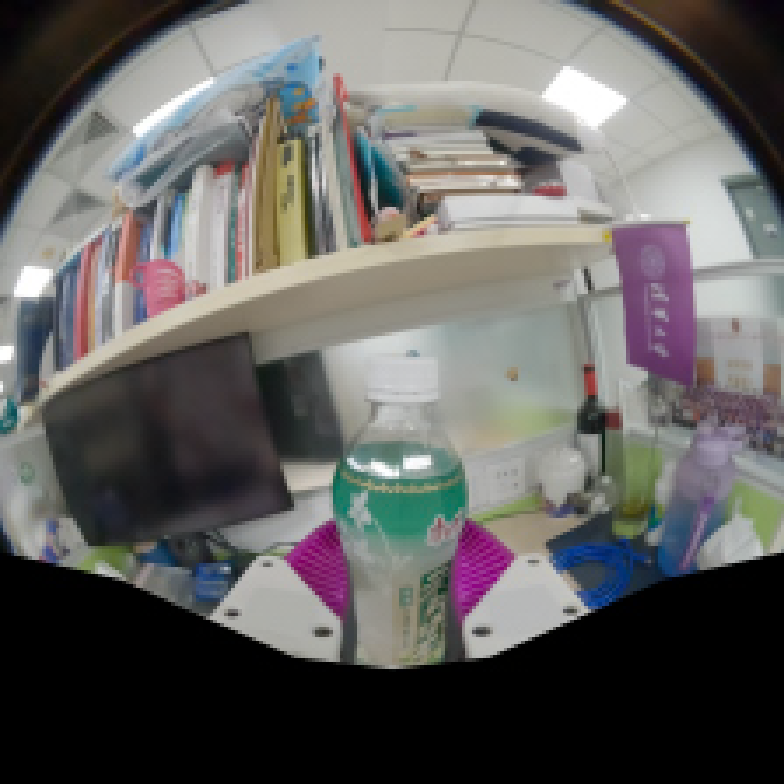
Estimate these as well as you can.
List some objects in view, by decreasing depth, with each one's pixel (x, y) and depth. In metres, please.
1. dark wine bottle: [589, 418], 0.508 m
2. yellow book: [292, 201], 0.321 m
3. blue cable: [621, 558], 0.317 m
4. white book: [225, 176], 0.304 m
5. white book: [421, 138], 0.292 m
6. white book: [201, 204], 0.285 m
7. white book: [505, 208], 0.277 m
8. pink mesh basket: [162, 285], 0.274 m

